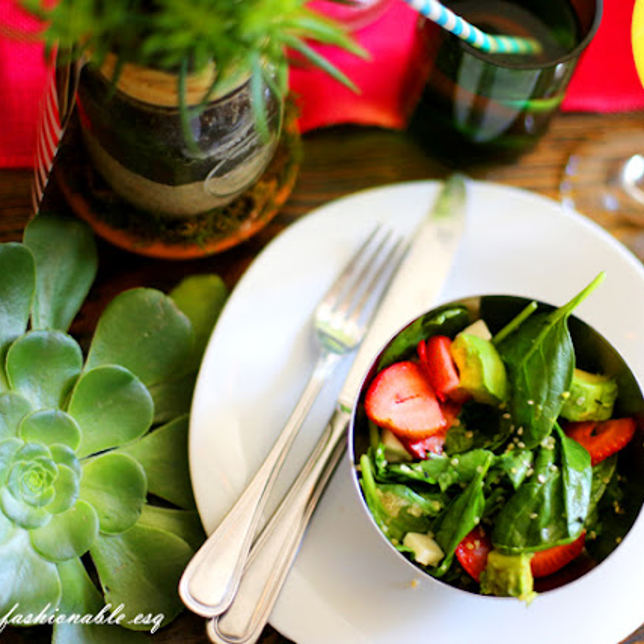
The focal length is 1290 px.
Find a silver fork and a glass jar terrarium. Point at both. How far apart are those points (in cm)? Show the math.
Silver fork: pixel (332, 344), depth: about 58.7 cm
Glass jar terrarium: pixel (178, 160), depth: about 53.2 cm
Difference across the image: about 9.7 cm
Depth difference = 58.7 - 53.2 = 5.5 cm
Total distance = sqrt(difference across the image^2 + depth difference^2) = sqrt(9.7^2 + 5.5^2) = 11.2 cm
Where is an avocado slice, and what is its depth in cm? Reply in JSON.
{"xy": [480, 368], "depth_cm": 55.1}
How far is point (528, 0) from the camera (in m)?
0.635
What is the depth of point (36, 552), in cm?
52.7
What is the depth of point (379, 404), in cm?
54.7
